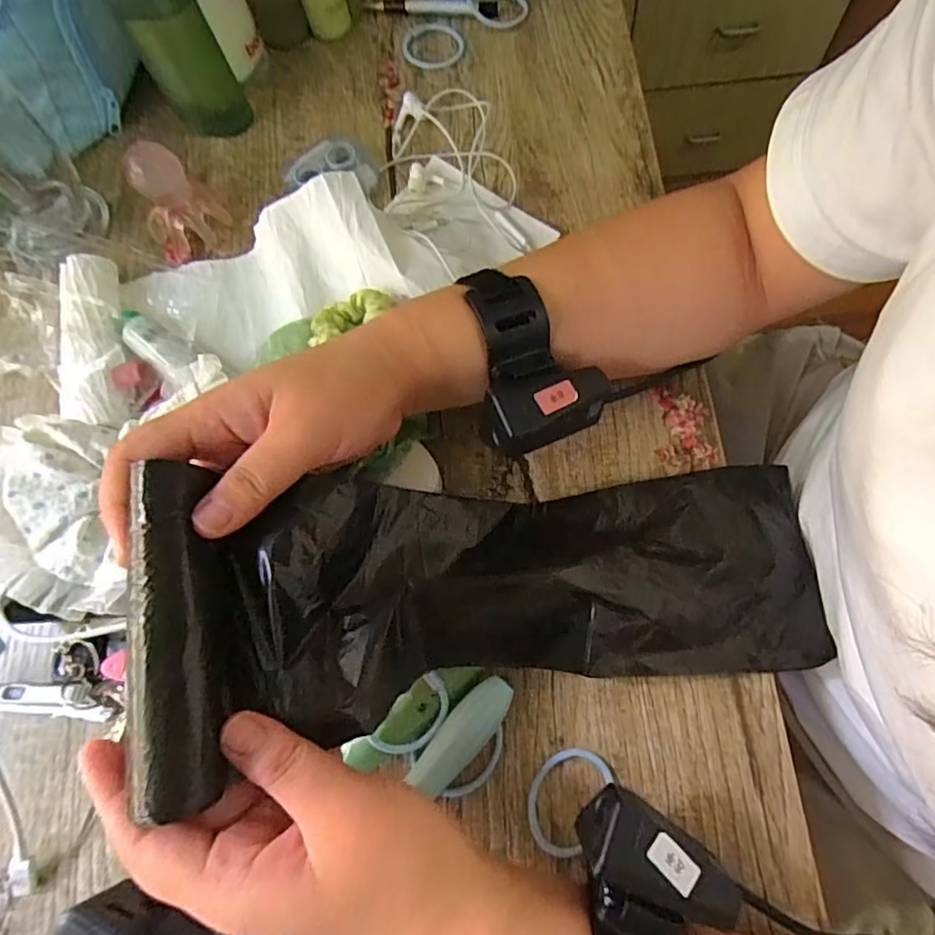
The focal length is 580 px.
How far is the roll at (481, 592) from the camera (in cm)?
29.6
